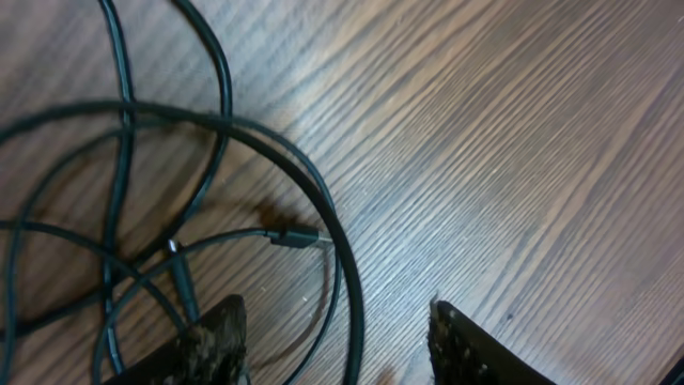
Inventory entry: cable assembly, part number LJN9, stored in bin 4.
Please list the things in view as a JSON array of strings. ["cables", "cable connector", "wood-grain surface", "gripper fingers"]
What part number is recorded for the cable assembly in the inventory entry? The recorded part number is LJN9.
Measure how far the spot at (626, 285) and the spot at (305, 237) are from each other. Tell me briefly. Somewhere around 0.241 meters.
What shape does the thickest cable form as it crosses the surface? A curved arc
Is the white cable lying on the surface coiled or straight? The cables are black, not white.
